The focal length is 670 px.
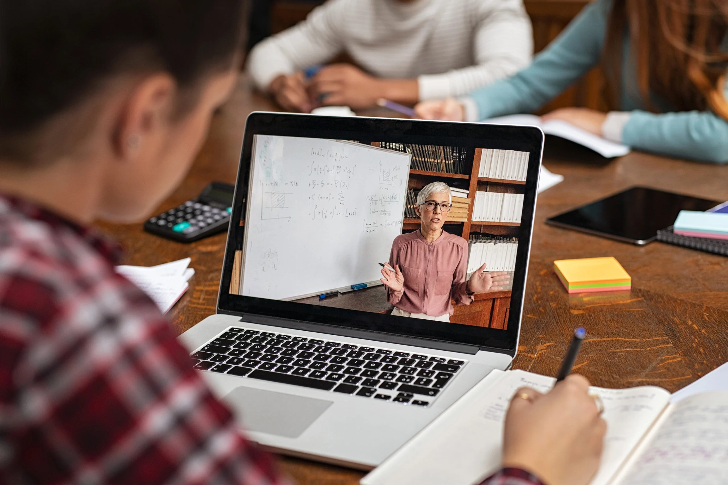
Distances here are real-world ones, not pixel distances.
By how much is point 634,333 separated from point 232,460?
0.55 m

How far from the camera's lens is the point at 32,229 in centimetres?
31

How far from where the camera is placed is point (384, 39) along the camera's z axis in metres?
2.18

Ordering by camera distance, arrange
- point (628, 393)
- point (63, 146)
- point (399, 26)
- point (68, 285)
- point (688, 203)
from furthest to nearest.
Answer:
1. point (399, 26)
2. point (688, 203)
3. point (628, 393)
4. point (63, 146)
5. point (68, 285)

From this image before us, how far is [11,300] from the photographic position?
28cm

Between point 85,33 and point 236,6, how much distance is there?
0.10m

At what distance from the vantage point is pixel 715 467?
1.54ft

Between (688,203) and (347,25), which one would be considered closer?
(688,203)

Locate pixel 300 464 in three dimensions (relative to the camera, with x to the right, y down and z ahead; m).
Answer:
(-0.05, 0.18, 0.53)

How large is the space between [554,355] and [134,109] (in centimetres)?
50

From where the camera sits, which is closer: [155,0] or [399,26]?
[155,0]

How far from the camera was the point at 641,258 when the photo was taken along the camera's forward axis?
0.92 metres

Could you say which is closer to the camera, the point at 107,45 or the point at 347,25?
the point at 107,45

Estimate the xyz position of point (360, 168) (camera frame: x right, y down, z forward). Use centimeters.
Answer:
(0, -8, 72)

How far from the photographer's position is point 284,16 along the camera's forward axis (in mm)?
3613

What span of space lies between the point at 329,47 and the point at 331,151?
5.27 feet

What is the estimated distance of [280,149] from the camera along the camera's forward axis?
750 mm

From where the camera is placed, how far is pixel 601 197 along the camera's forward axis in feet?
3.77

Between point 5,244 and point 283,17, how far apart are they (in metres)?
3.54

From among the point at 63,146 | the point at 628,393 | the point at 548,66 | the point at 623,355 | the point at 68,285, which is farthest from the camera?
the point at 548,66

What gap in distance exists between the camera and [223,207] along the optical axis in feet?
3.53

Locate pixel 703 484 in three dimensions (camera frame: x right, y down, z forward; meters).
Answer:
(0.23, 0.16, 0.46)

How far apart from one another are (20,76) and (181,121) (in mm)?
98
